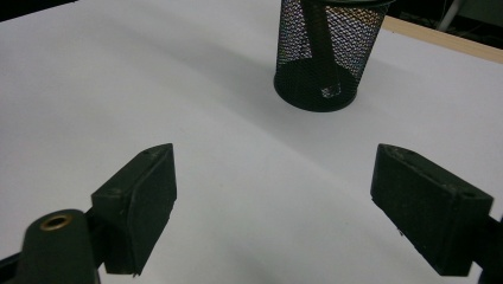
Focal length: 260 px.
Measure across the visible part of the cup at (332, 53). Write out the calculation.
Real span ≈ 7.5 cm
Edges: (278, 49), (367, 57)
Apparent span = √((367 - 278)² + (57 - 49)²) = 89 px
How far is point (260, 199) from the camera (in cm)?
18.0
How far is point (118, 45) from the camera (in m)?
0.31
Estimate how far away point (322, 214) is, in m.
0.17
